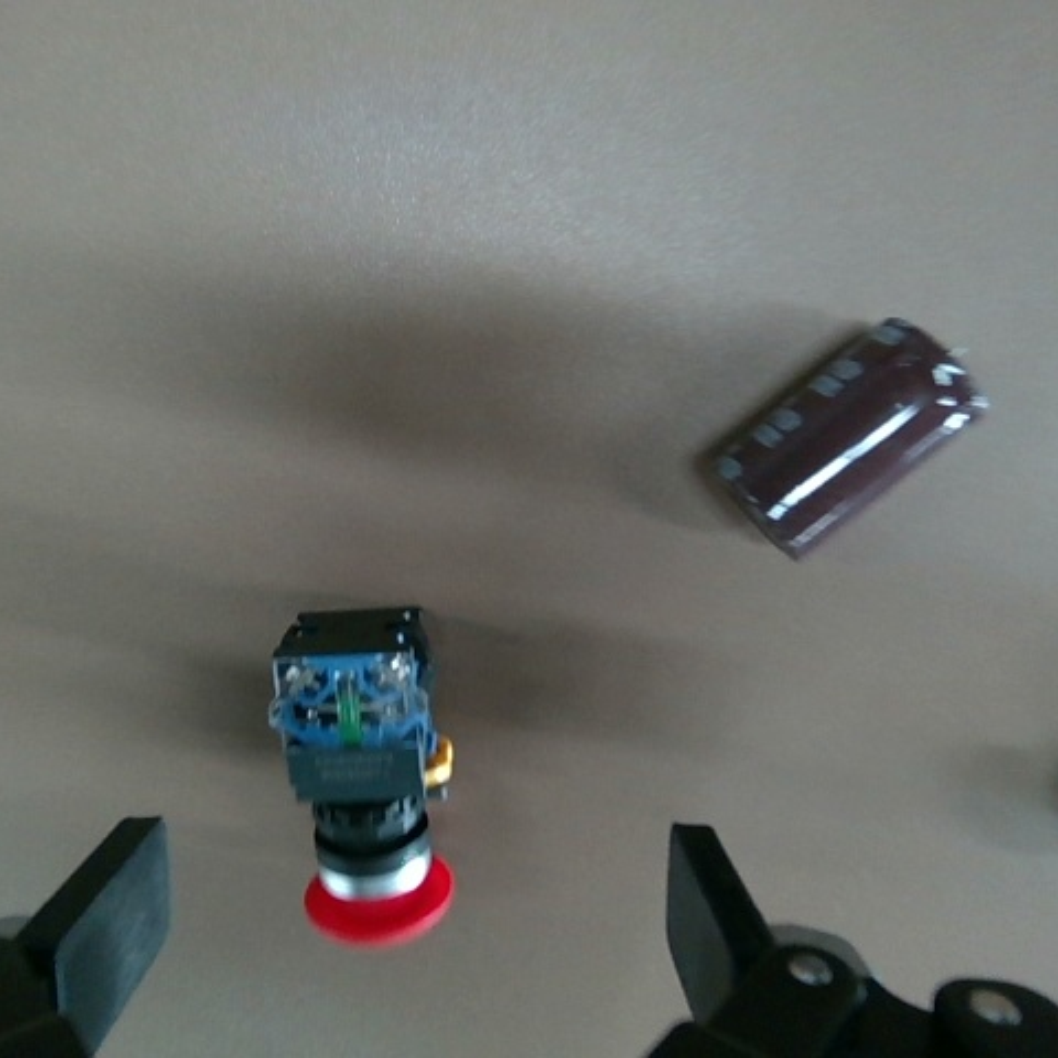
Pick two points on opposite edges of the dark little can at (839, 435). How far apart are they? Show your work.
Actual size: about 5.4 cm
Endpoints: (743, 511), (949, 350)
Size in the image = sqrt((949 - 743)^2 + (511 - 350)^2) = 261 px
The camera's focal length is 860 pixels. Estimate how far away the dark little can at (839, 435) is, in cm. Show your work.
Depth = focal length * actual size / size in the image = 860 * 5.4 / 261 = 17.8 cm
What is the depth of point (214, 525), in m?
0.21
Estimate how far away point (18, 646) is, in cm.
22.3
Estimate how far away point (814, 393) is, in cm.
18.8
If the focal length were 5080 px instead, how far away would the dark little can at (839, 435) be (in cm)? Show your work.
Depth = focal length * actual size / size in the image = 5080 * 5.4 / 261 = 105.1 cm
